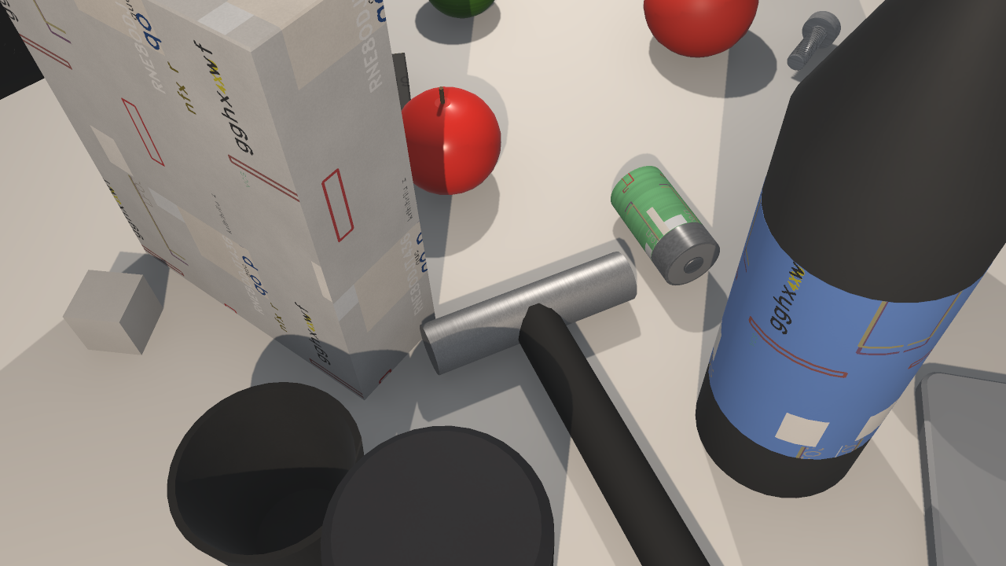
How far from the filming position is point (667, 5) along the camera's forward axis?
0.529 meters

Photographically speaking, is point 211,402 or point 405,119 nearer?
point 211,402

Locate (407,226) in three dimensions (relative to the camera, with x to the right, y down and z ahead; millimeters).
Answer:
(-42, -25, 373)

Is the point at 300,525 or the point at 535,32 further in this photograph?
the point at 535,32

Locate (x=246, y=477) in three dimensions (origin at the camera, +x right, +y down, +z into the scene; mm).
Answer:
(-109, 83, 359)

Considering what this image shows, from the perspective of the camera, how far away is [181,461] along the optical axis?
1.044 ft

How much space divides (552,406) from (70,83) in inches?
10.32

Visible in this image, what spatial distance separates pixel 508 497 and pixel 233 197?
0.167 metres

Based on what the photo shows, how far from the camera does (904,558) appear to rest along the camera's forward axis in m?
0.362

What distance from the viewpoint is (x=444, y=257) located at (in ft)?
1.546

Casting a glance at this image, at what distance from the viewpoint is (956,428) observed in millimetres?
385

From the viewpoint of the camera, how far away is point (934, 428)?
1.264ft

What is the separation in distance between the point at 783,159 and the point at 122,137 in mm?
279

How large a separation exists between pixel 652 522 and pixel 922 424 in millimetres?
144

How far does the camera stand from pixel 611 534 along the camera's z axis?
1.221 ft

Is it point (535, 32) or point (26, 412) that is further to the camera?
point (535, 32)

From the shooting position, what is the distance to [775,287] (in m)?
0.287

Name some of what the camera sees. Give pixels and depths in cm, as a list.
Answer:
- hammer (574,391): 38.8 cm
- bolt (814,38): 55.2 cm
